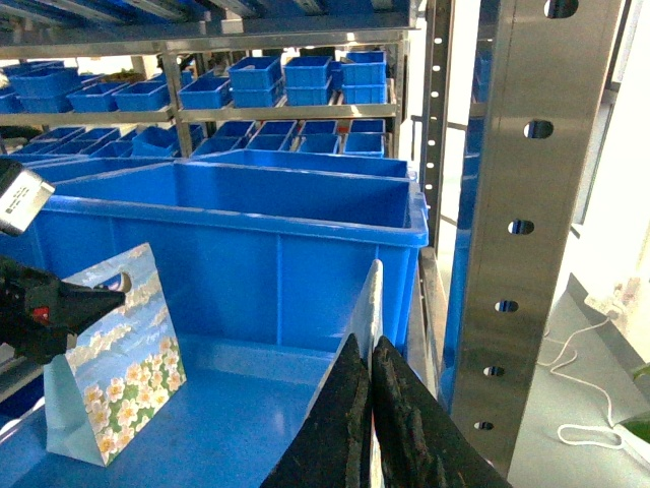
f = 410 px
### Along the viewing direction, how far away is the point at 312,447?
0.064 m

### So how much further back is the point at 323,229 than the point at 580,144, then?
0.209 m

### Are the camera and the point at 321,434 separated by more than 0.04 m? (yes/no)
Yes

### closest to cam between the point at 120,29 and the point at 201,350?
The point at 201,350

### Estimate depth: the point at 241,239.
0.418 m

